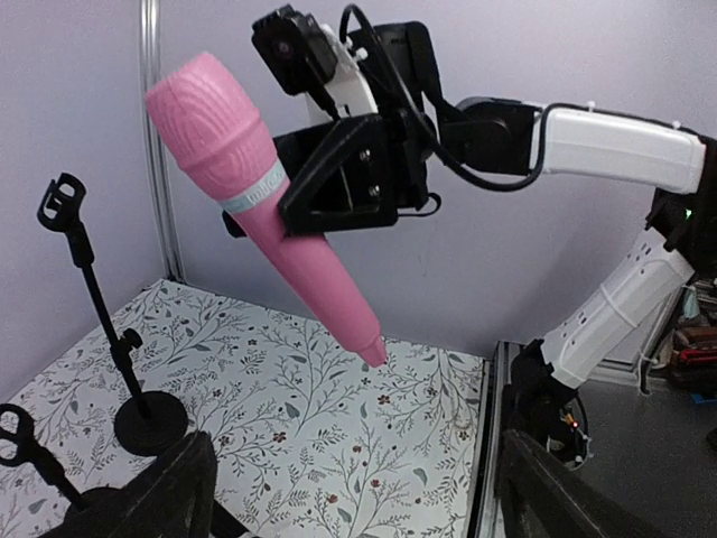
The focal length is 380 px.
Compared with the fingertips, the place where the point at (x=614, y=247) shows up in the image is higher.
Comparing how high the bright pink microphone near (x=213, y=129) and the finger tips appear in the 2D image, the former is higher.
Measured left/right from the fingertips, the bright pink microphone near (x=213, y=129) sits 0.058 m to the left.
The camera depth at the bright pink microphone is 0.142 m.
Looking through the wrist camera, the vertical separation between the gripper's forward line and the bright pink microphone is 0.075 m up.
